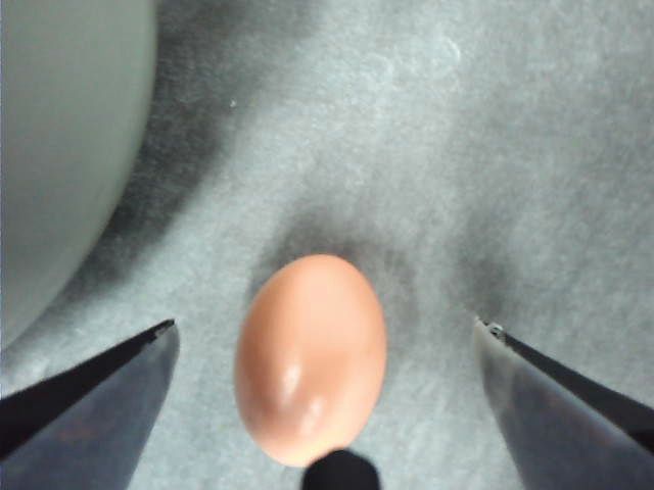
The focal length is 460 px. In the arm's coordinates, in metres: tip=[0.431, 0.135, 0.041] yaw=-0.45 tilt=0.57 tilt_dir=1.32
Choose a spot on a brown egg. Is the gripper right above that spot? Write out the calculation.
Brown egg: at (312, 342)
Where the gripper would land: (334, 332)
Error right in the image ≈ -0.005 m
Error up in the image ≈ -0.003 m
Image right, in the arm's axes = (cos(yaw), sin(yaw)) = (cos(-0.45), sin(-0.45)) = (0.900, -0.435)
Image up, in the arm's axes = (-sin(yaw), cos(yaw)) = (0.435, 0.900)
Move = error right · image right + error up · image up = -0.005 · (0.900, -0.435) + (-0.003) · (0.435, 0.900) = (-0.006, -0.001) m
Target = tip + move = (0.431, 0.135) + (-0.006, -0.001) = (0.425, 0.134) m
Distance to move = √((-0.006)² + (-0.001)²) = 0.006 m
Lined up (within 0.02 m)? 0.006 < 0.02, so yes
